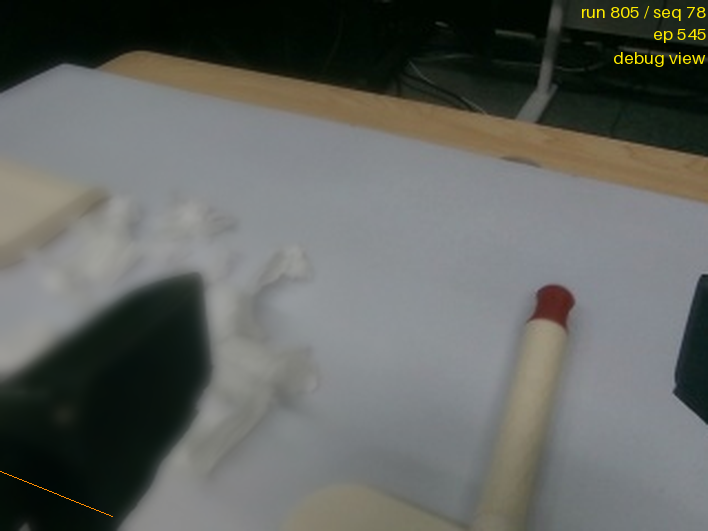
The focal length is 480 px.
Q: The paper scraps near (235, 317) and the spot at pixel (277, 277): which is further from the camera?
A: The spot at pixel (277, 277).
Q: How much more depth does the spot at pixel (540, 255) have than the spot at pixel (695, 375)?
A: 0.233m.
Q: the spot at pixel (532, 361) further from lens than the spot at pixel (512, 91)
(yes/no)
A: No.
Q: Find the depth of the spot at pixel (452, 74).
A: 1.855m.
